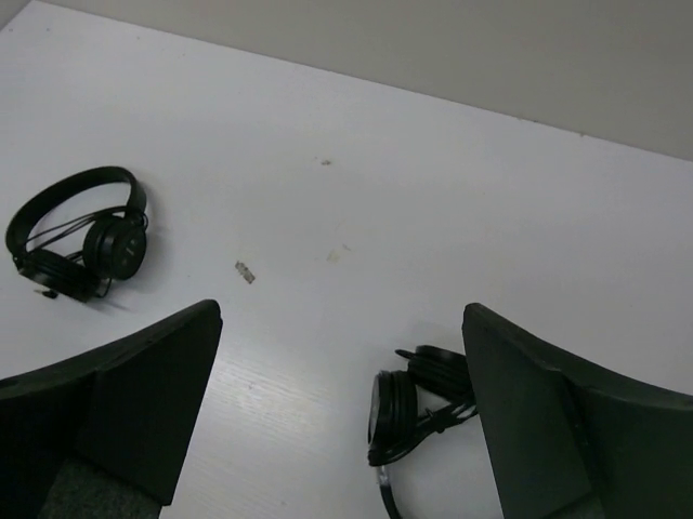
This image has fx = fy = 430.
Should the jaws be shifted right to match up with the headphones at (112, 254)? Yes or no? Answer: No.
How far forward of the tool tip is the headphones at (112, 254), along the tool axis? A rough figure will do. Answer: It's 19 cm.
